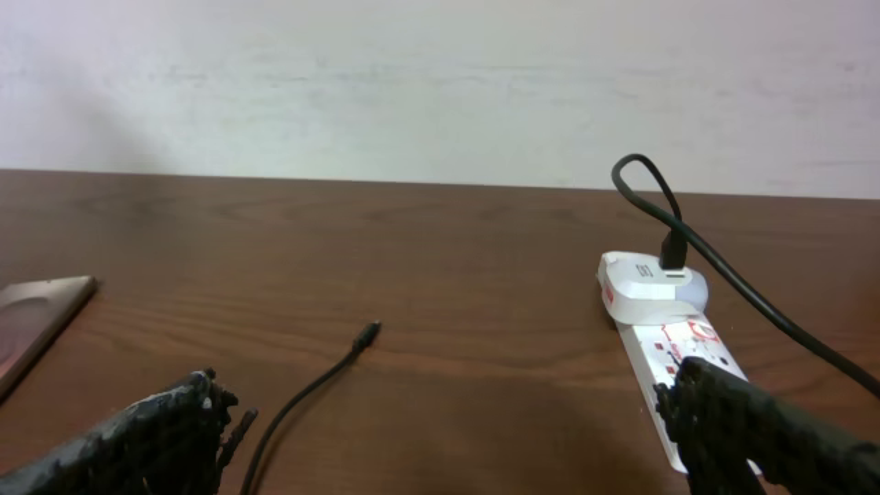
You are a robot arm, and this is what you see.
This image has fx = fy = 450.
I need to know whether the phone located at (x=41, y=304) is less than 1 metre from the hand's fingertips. Yes.
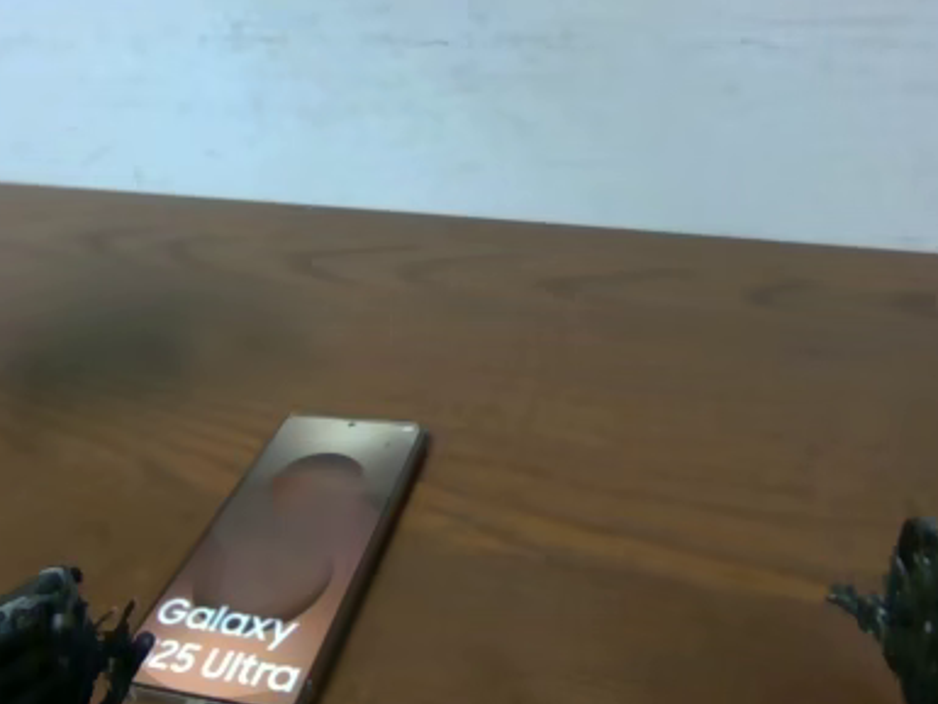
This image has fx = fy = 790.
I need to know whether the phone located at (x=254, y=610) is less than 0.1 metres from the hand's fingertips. No.
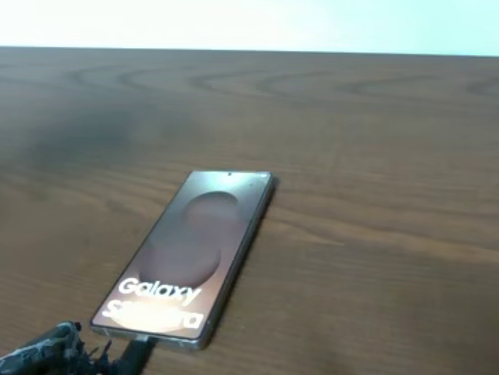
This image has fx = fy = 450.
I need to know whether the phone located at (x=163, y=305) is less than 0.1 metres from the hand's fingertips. No.
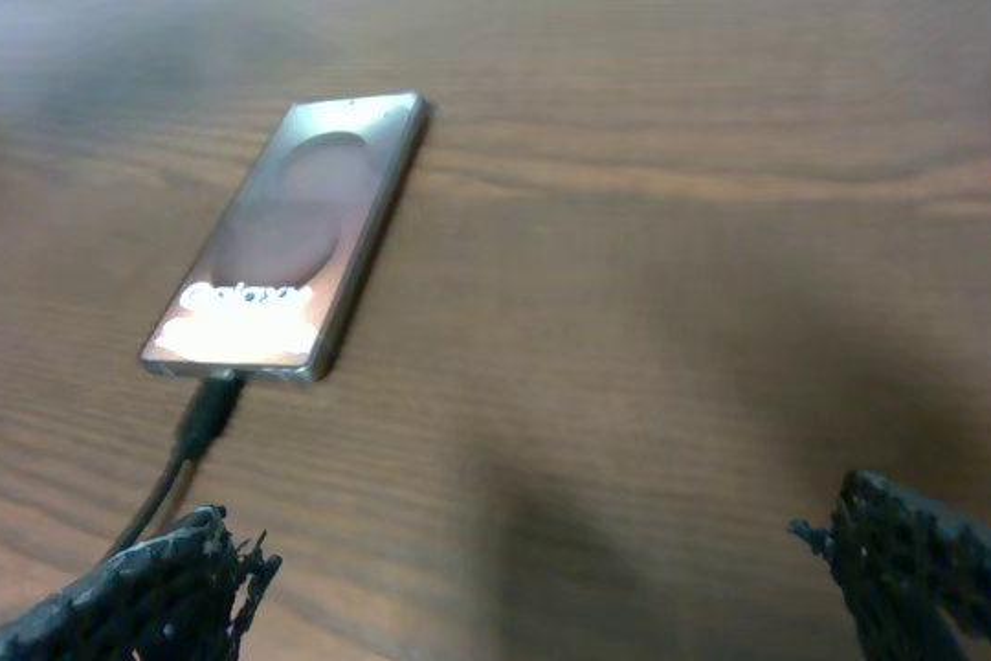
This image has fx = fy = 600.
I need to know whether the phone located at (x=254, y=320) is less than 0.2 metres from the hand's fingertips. Yes.
